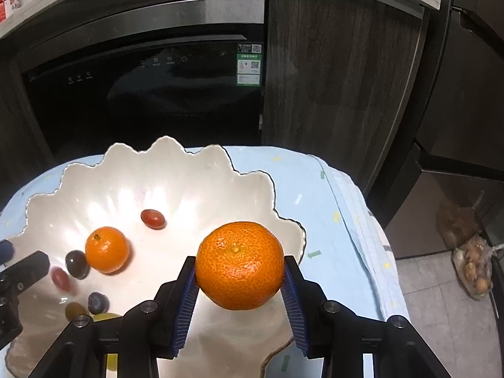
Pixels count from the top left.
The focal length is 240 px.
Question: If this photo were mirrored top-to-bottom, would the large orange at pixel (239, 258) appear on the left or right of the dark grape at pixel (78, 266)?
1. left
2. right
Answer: 2.

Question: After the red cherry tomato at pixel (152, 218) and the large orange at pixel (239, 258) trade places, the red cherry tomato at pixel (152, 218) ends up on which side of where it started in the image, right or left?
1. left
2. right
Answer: 2.

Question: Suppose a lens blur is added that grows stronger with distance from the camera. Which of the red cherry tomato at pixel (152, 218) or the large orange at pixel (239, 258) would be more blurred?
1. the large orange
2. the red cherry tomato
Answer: 2.

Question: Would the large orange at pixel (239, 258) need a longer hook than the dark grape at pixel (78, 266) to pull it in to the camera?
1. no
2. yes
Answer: 1.

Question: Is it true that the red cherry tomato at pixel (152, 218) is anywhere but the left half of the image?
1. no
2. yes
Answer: 1.

